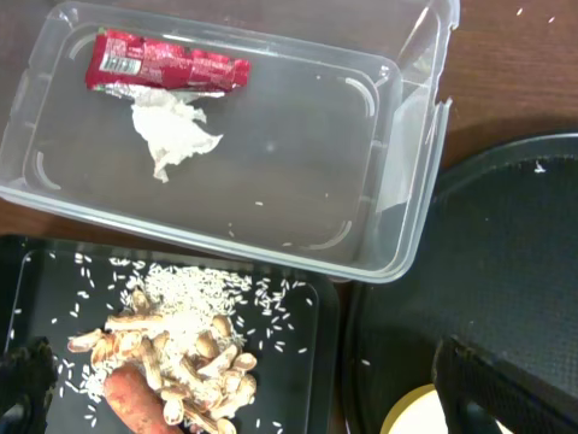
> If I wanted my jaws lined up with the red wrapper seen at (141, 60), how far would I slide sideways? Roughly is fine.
Maybe 9 centimeters to the left.
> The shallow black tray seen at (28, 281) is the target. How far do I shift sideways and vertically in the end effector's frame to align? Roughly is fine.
Move 19 centimeters to the left and 12 centimeters down.
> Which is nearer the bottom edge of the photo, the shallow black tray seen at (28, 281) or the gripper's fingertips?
The gripper's fingertips are closer to the bottom edge than the shallow black tray seen at (28, 281).
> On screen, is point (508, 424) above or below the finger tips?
In the camera image, point (508, 424) is below the finger tips.
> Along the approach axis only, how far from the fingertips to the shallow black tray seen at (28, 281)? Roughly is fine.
Roughly 20 centimeters ahead of the tips.
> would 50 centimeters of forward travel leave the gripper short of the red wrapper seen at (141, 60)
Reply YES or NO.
NO.
